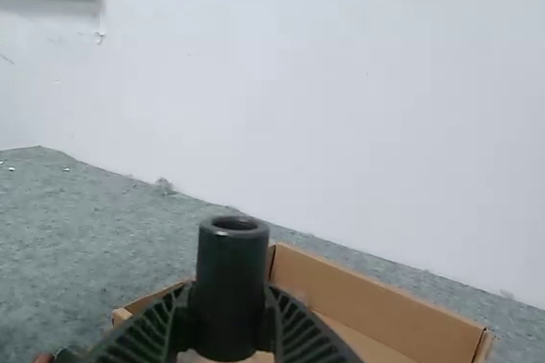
Please report the distance between the lens and the black sleeve. Roughly is fine.
Answer:
approx. 10 cm
What length does the black sleeve have? Roughly is fine.
Answer:
approx. 4 cm
Not the length, the width: how wide is the black sleeve? Roughly is fine.
Answer:
approx. 2 cm
